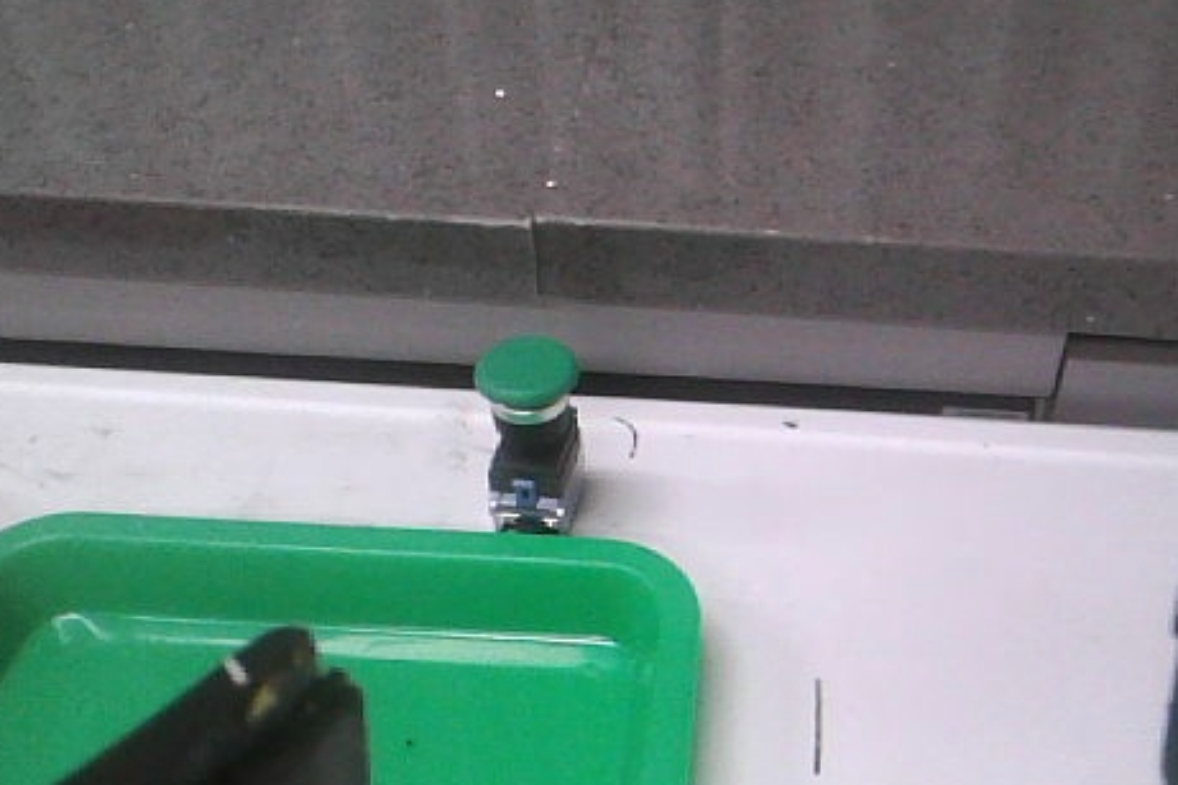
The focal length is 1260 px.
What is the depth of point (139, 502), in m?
0.510
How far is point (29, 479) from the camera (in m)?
0.518
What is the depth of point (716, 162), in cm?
55.0
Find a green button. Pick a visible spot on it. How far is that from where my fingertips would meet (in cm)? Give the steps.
Where the fingertips would meet: pixel (762, 709), depth ≈ 11.7 cm
Green button: pixel (525, 374), depth ≈ 46.1 cm
Ahead = object depth − fingertip depth = 46.1 − 11.7 = 34.4 cm
Right of the fingertips ≈ -7.8 cm
Down from the fingertips ≈ -2.8 cm
Total distance = √(ahead² + right² + down²) = √(34.4² + (-7.8)² + (-2.8)²) = 35.4 cm
